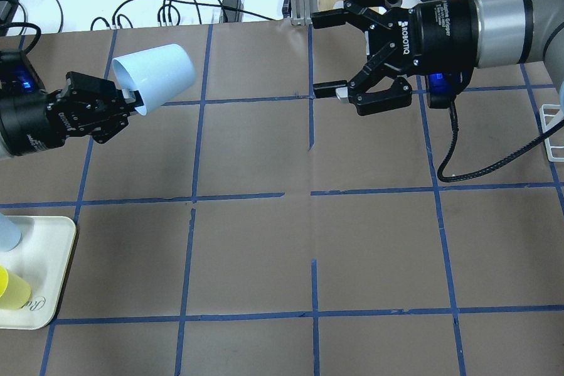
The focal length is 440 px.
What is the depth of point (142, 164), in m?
0.936
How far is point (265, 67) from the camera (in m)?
1.031
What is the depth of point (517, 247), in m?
0.814
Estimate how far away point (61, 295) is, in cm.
82.5
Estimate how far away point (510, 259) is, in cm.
80.5
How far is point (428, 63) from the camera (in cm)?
45.5
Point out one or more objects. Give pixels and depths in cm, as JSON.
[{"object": "white wire cup rack", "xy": [562, 146], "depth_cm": 89.2}]
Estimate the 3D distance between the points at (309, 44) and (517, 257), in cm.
65.2
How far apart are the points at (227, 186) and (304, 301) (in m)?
0.284
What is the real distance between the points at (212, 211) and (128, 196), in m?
0.182
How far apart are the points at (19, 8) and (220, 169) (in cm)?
87.6
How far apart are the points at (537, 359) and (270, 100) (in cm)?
72.2
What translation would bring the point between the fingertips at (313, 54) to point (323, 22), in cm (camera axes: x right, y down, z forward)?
1.1, -4.2, 1.1
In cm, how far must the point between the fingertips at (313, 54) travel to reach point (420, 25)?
12.0
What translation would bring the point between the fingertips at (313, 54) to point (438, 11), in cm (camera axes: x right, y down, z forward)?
12.3, -2.3, -6.0
